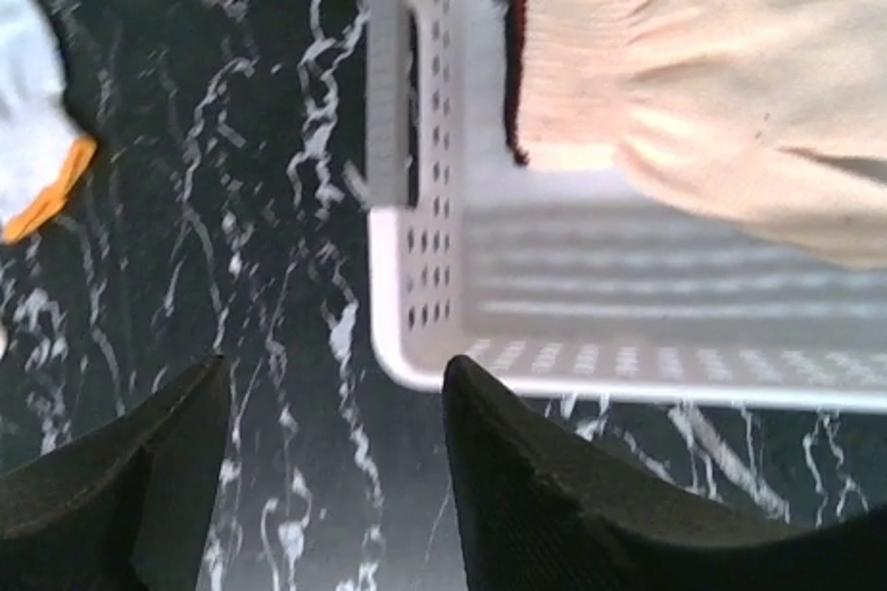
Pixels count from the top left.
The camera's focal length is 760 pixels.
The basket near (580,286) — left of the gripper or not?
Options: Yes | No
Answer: No
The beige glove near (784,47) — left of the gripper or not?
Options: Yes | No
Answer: No
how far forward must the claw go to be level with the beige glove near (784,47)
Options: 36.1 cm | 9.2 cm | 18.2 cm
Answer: 18.2 cm
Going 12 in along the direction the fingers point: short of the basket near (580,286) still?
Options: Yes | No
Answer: No
